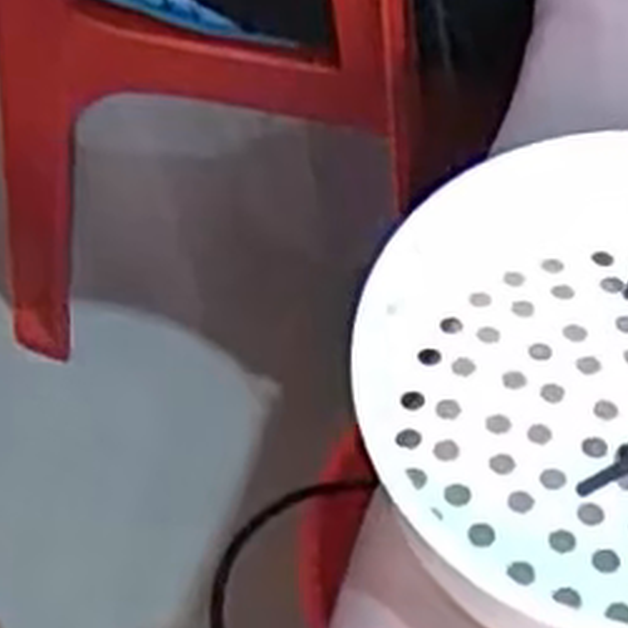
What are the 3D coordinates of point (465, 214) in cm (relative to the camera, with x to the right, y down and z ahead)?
(4.6, -3.0, 43.9)

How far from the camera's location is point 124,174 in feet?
3.952

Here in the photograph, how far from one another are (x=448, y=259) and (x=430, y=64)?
1.150 feet

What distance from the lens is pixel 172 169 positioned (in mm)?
1199

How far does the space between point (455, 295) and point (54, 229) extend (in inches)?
24.21

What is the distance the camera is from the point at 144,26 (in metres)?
0.836

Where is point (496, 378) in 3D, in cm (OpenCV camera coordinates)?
(5.5, 1.9, 43.4)

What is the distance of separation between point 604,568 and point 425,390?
7.7 cm

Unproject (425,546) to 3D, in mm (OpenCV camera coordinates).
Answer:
(31, 64, 401)

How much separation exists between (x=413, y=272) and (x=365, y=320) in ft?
0.139

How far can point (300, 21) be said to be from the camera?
0.805 meters

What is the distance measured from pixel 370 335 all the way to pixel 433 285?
0.050 meters

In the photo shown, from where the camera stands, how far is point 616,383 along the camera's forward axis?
43.3 cm

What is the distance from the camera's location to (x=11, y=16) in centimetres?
88.4

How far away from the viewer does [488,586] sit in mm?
396

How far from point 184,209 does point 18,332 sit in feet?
0.579

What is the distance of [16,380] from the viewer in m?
1.147

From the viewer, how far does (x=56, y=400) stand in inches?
44.71
